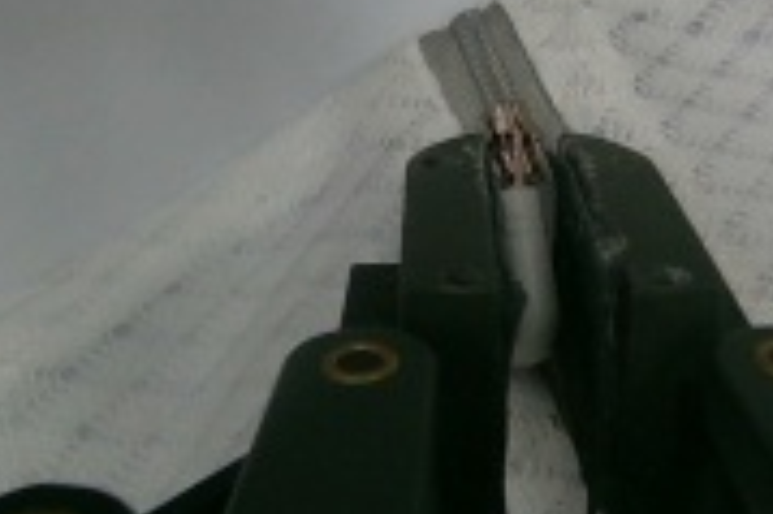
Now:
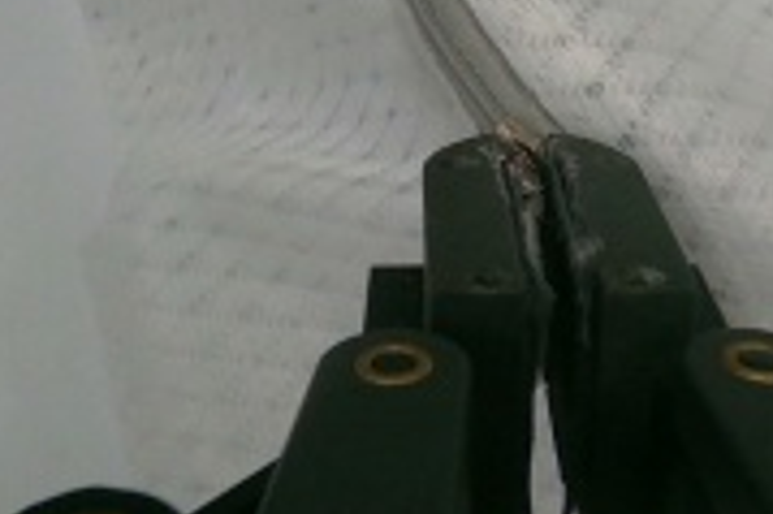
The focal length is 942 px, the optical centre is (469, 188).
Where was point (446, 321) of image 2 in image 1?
on the gripper
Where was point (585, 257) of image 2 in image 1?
on the gripper
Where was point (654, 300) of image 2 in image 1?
on the gripper
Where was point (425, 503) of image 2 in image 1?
on the gripper
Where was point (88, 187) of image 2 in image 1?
out of view
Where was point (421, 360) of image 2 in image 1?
on the gripper
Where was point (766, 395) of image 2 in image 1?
on the gripper
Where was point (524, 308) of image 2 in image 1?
on the gripper
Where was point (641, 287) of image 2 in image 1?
on the gripper
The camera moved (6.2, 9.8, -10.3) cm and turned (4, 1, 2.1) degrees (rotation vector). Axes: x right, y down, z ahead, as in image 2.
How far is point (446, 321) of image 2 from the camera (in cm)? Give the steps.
Match in image 1: it moves with the camera, so can't triangulate
Depth by eye ≈ 7.7 cm
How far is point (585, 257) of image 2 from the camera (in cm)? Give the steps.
Match in image 1: it moves with the camera, so can't triangulate
Depth by eye ≈ 8.2 cm
